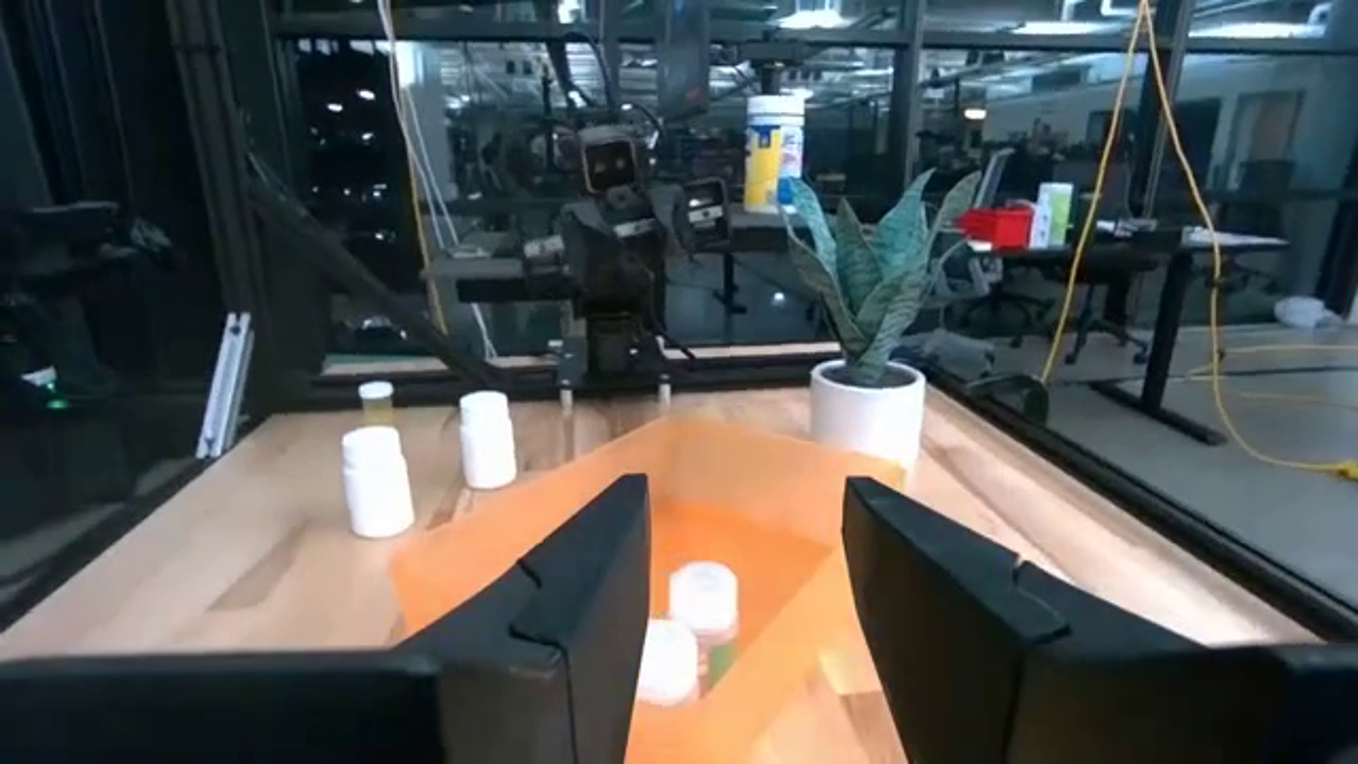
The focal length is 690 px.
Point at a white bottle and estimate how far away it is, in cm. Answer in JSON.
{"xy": [489, 427], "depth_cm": 53.6}
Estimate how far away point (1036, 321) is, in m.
3.463
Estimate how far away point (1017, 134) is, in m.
3.436
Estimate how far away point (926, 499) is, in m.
0.523
